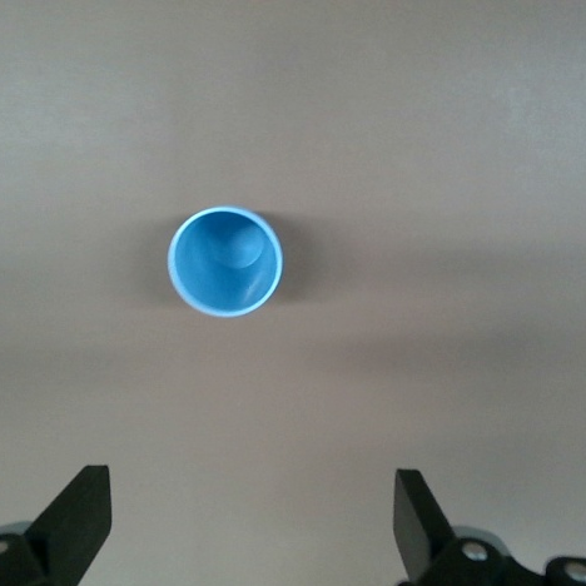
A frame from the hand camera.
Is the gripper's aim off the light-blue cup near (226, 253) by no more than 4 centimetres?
no
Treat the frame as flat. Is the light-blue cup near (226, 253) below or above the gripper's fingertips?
above
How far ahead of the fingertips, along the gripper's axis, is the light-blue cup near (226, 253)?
about 28.9 centimetres
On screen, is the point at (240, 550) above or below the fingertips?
below
